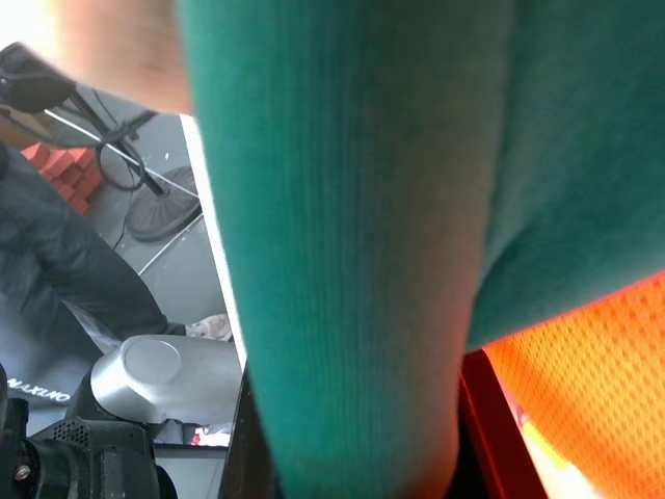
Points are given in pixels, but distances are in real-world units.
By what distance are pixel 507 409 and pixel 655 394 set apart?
0.151m

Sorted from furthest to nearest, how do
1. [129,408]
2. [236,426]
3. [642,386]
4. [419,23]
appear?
1. [129,408]
2. [642,386]
3. [236,426]
4. [419,23]

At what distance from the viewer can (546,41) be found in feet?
0.150

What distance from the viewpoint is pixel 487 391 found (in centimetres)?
6.4

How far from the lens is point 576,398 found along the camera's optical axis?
0.200m

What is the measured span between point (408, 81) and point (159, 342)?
0.418 meters

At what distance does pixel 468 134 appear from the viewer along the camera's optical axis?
0.045 metres

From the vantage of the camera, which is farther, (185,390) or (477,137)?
(185,390)

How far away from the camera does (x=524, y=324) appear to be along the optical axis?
2.81 inches

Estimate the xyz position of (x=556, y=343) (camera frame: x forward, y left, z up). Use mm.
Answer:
(203, -115, -47)

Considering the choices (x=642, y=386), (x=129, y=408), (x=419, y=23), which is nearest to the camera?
(x=419, y=23)

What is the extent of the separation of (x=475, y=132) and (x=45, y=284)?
0.838 metres

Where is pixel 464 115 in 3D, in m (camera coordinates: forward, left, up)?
(0.045, -0.015, 0.015)

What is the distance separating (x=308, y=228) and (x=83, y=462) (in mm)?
310

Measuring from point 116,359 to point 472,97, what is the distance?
42.0cm

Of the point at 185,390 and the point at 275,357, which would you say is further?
the point at 185,390

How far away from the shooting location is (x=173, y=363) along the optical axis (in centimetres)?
39.7

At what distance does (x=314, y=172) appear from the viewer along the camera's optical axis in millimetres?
44

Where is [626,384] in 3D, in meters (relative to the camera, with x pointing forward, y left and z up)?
(0.175, -0.129, -0.058)

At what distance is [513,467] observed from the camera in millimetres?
57

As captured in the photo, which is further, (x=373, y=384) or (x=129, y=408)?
(x=129, y=408)

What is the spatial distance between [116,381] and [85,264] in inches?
19.18

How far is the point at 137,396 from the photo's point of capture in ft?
1.235
